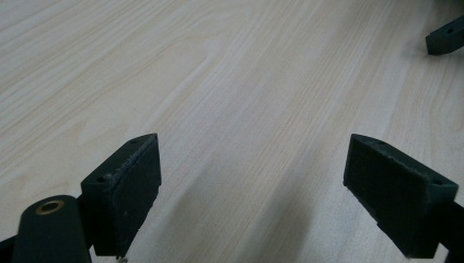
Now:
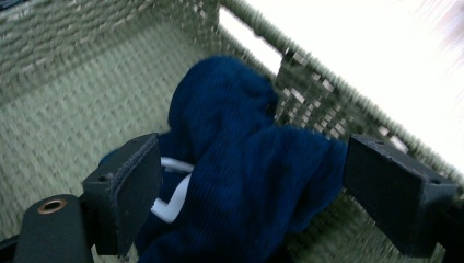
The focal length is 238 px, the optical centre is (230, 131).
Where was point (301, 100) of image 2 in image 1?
out of view
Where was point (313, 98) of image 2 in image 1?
out of view
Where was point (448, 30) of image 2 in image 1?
[335, 19]
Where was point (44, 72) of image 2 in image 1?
out of view
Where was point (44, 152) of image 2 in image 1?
out of view
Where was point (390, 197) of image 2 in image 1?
on the gripper
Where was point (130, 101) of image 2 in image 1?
out of view
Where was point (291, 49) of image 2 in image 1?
out of view
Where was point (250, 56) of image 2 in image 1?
out of view
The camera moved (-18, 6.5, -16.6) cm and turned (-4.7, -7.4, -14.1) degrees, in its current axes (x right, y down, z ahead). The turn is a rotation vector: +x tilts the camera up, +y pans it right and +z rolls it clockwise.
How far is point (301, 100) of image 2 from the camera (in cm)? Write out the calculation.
Match in image 1: out of view, so can't triangulate
Depth by eye ≈ 19.3 cm
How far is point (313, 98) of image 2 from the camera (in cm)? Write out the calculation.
Match in image 1: out of view, so can't triangulate
Depth by eye ≈ 18.0 cm
